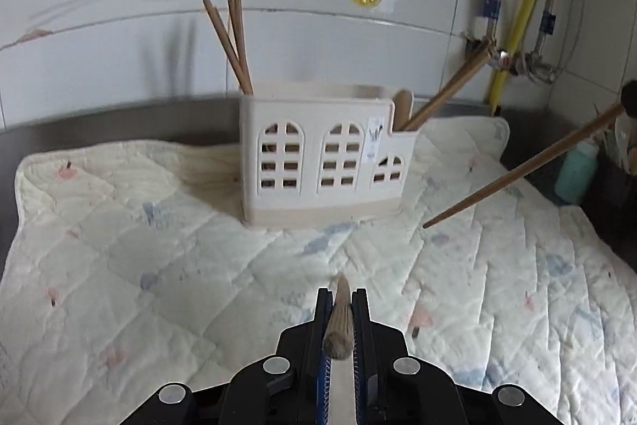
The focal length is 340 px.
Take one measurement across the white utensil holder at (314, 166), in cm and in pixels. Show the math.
Physical size ~ 15.7 cm
Edges: (329, 84), (329, 224)
Size in the image = 224 - 84 = 140 px
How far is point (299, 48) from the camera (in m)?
0.397
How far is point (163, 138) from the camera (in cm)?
36.2
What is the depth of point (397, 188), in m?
0.398
